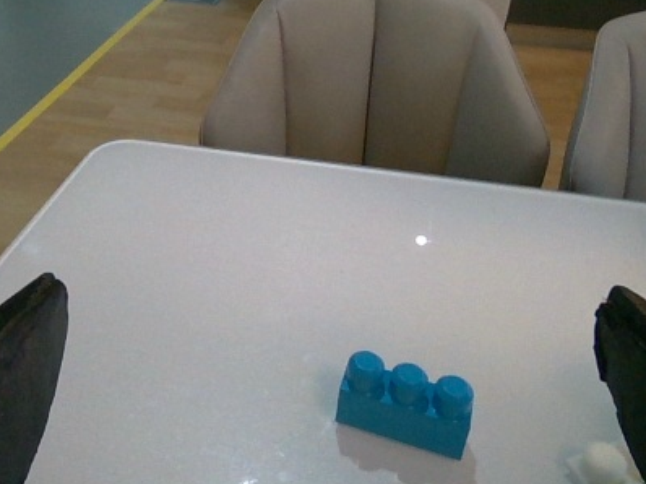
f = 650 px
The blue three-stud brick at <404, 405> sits 15.3 inches from the gripper's fingertips.
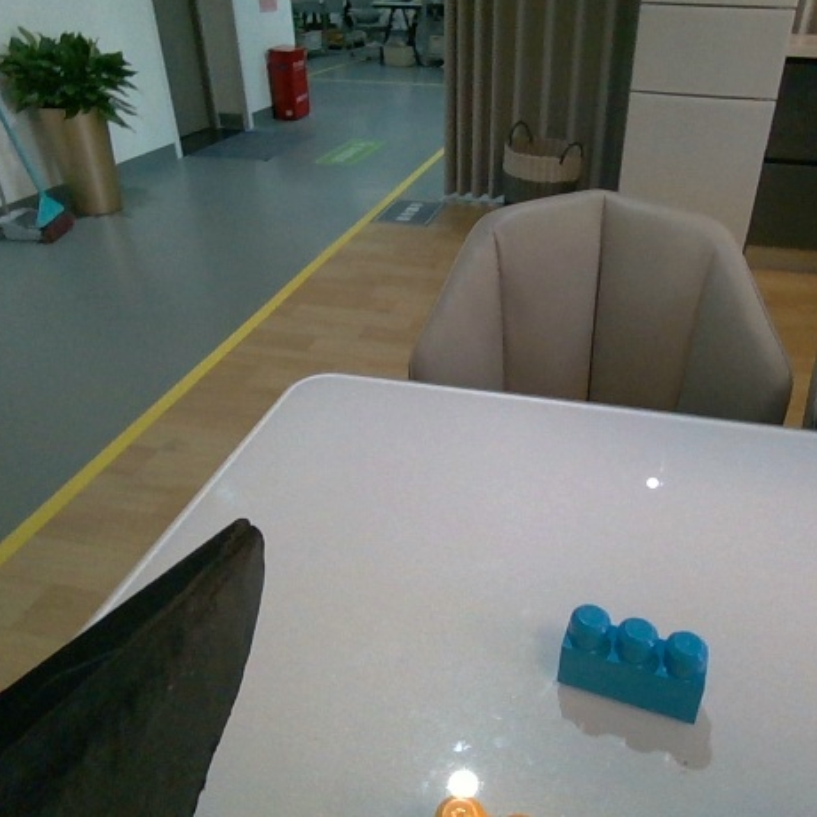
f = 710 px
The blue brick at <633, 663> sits 15.4 inches from the gripper's fingertips.
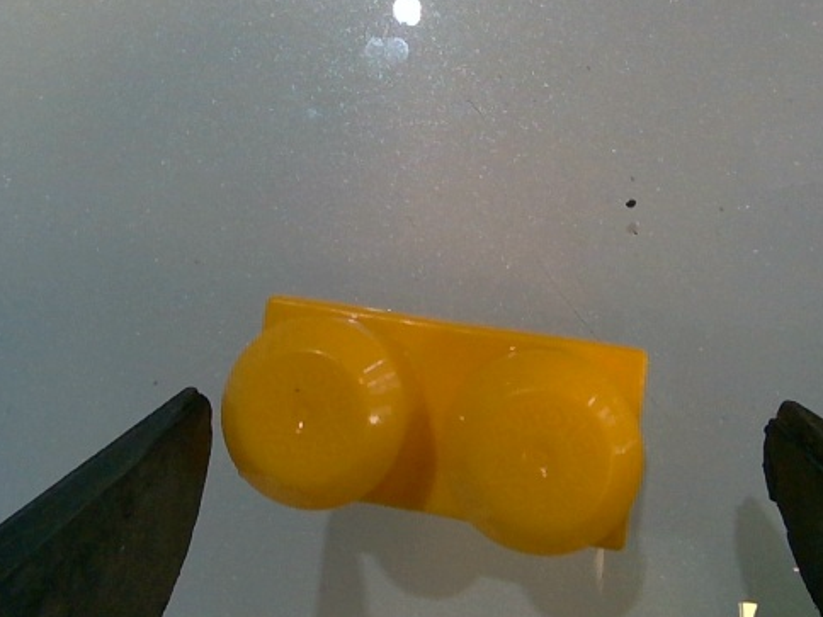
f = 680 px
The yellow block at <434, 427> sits 0.3 inches from the gripper's fingertips.
